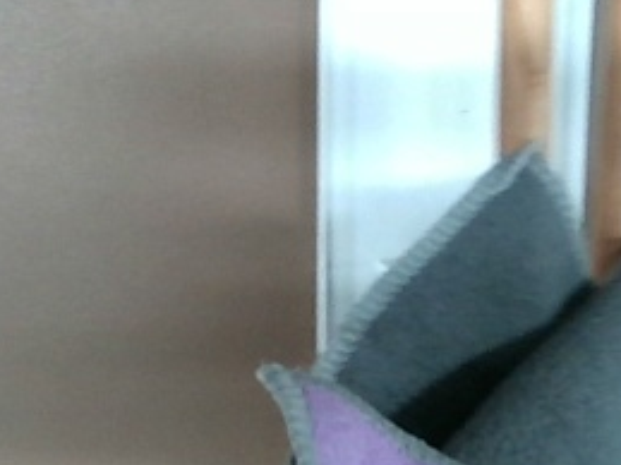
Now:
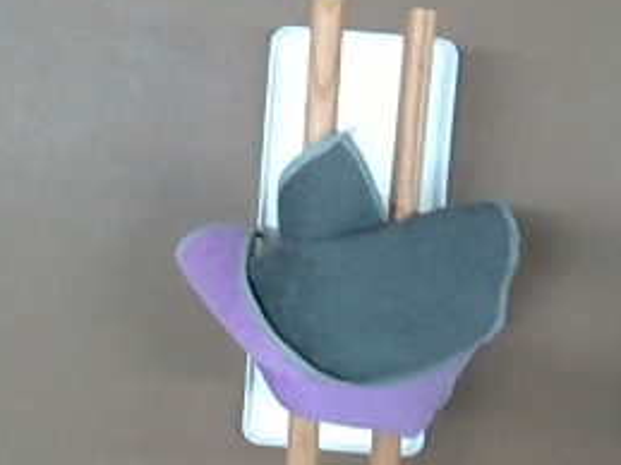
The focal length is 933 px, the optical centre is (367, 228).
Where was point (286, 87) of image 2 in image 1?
[345, 41]
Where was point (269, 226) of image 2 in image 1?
[334, 249]
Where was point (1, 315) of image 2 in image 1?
out of view
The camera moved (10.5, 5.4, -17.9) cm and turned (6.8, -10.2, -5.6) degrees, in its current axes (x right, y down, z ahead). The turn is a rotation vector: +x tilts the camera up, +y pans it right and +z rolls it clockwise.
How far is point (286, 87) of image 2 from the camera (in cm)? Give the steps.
Match in image 1: (345, 41)
Lens distortion: small
With the camera's turn undone = (345, 41) rotated by (-6.8, 10.2, 5.6) degrees = (524, 159)
Parallax in x = 524 − 286 = 238 px
Pixels from centre = 524 − 367 = 157 px
Depth = (focal length × move right − pixels from centre × move ahead) / parallax = (933 × 10.5 − 157 × (-17.9)) / 238 = (9796.5 − (-2810.3)) / 238 = 12606.8 / 238 = 53.0 cm
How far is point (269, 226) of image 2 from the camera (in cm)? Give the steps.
Match in image 1: (334, 249)
Lens distortion: small
With the camera's turn undone = (334, 249) rotated by (-6.8, 10.2, 5.6) degrees = (494, 366)
Parallax in x = 494 − 269 = 225 px
Pixels from centre = 494 − 367 = 127 px
Depth = (focal length × move right − pixels from centre × move ahead) / parallax = (933 × 10.5 − 127 × (-17.9)) / 225 = (9796.5 − (-2273.3)) / 225 = 12069.8 / 225 = 53.6 cm
